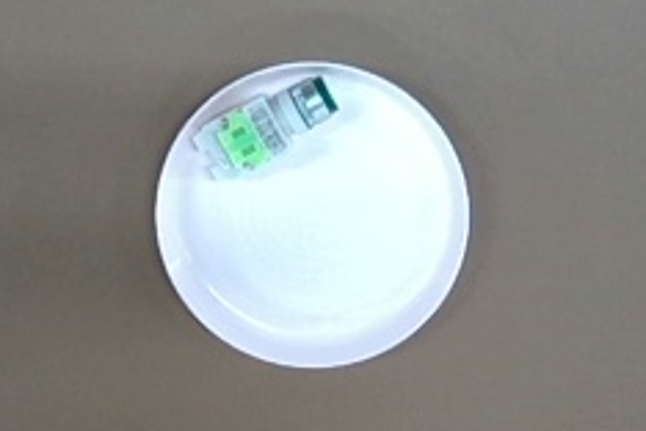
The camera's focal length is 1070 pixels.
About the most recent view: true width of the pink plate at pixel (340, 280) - 184 mm.
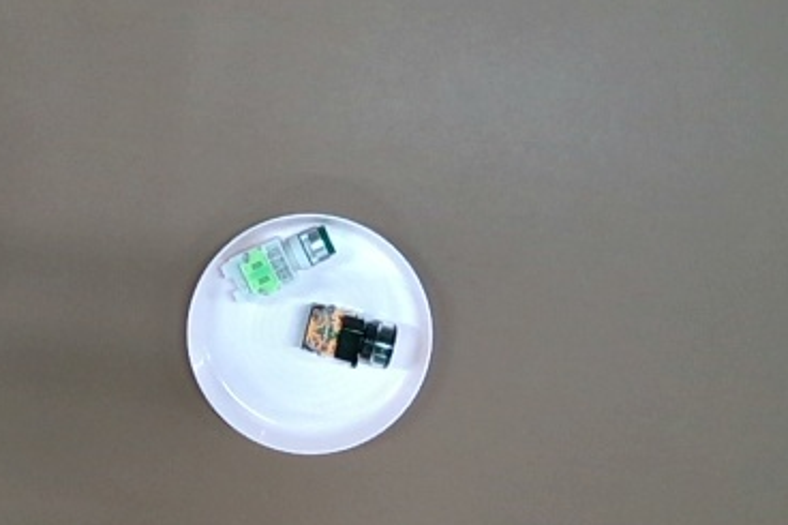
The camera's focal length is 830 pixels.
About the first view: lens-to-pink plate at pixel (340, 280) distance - 652 mm.
